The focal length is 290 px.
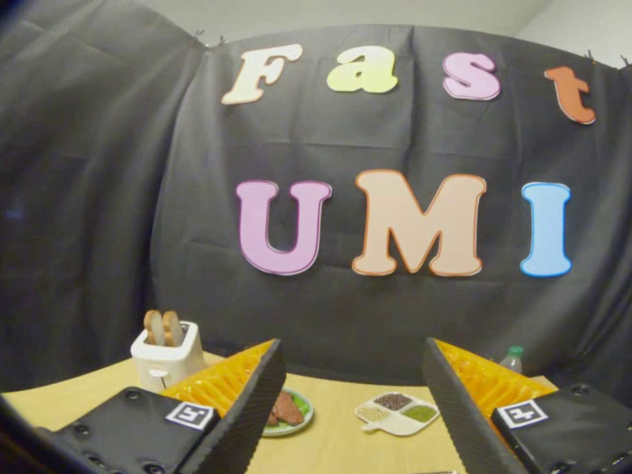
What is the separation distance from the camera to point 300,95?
83.6 cm

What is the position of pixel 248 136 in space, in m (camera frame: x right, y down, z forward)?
(-0.229, -0.367, 0.870)

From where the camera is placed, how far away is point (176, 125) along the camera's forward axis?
0.95m

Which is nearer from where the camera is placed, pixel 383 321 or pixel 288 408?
pixel 288 408

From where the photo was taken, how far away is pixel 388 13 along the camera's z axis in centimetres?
93.3

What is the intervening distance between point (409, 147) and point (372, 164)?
0.12 m

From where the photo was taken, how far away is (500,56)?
0.65 metres

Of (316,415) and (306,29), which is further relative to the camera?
(306,29)

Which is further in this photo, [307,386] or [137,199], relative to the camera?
[137,199]

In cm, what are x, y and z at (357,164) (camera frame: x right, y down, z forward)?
(11.1, -22.9, 76.7)

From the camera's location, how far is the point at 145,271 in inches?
36.48

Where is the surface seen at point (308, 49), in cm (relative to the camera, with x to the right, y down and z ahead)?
(-6.1, -77.9, 85.0)

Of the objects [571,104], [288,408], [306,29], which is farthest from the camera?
[306,29]

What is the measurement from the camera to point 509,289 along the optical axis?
0.63m

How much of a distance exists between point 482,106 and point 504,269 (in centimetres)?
55.4

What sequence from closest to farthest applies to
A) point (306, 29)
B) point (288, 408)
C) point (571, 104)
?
point (288, 408), point (571, 104), point (306, 29)

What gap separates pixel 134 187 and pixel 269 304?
65.7cm

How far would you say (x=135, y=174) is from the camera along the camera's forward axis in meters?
0.86

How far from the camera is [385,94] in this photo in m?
0.76

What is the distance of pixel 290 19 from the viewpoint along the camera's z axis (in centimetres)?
101.8

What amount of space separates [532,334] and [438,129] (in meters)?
0.72

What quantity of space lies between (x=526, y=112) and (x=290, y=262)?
879 mm

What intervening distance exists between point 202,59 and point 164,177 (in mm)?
627
